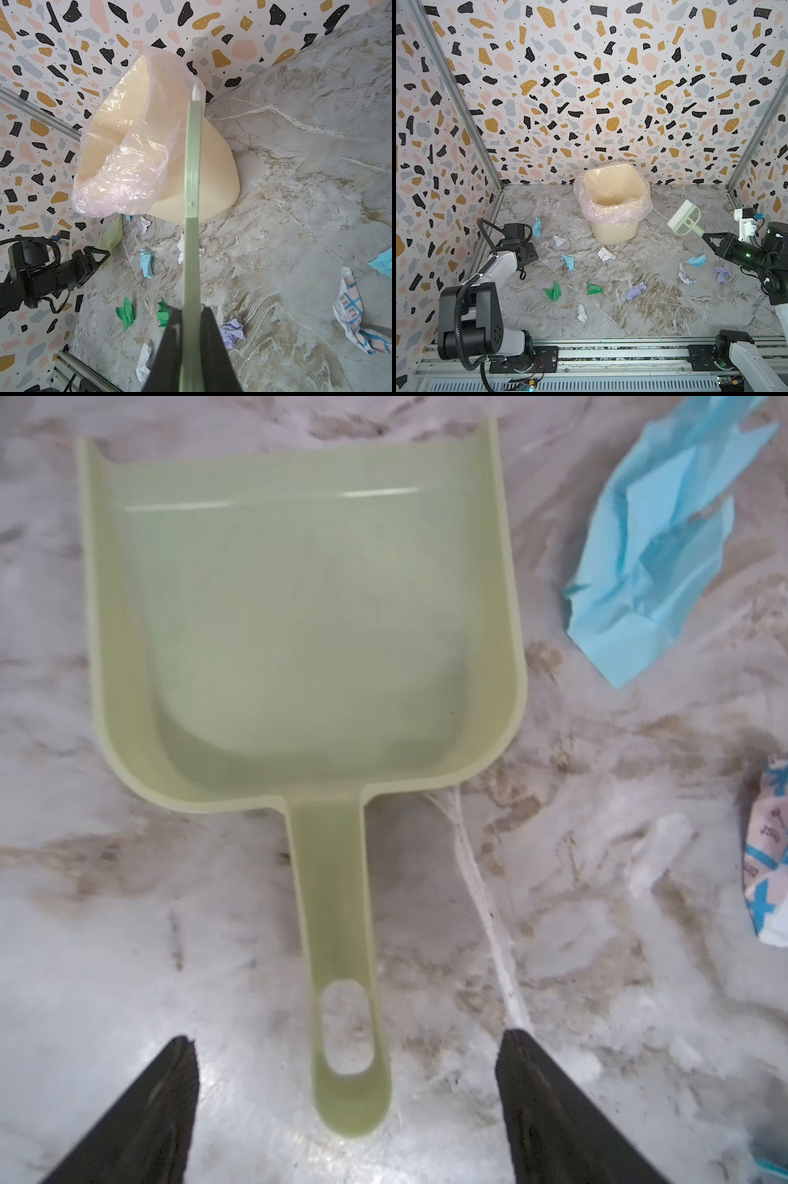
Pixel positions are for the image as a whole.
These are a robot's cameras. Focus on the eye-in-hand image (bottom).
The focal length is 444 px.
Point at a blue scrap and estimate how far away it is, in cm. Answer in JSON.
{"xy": [659, 532], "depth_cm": 13.8}
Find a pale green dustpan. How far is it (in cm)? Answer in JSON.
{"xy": [304, 634], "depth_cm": 14.6}
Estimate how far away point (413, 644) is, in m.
0.147
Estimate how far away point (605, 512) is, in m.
0.137
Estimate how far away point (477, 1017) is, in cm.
14.3
